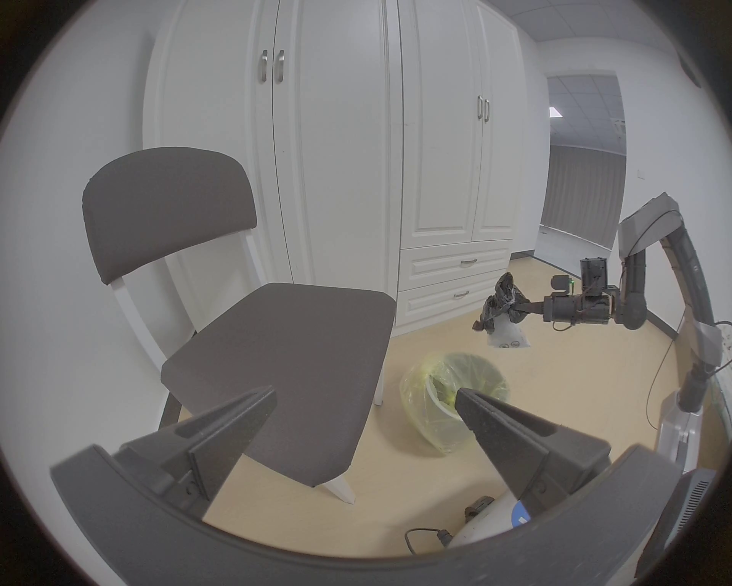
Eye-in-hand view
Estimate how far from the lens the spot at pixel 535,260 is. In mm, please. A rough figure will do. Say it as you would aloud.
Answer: two thousand thirty millimetres
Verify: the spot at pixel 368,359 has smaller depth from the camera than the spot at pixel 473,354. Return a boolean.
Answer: true
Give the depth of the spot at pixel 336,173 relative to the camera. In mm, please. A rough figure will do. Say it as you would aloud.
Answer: five hundred thirty-three millimetres
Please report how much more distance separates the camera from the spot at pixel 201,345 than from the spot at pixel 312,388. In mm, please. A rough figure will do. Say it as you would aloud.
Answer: sixty millimetres
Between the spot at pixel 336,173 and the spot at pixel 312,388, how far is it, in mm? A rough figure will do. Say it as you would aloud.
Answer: five hundred sixty-four millimetres
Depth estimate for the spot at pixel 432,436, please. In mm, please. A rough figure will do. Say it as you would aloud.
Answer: three hundred ninety-nine millimetres
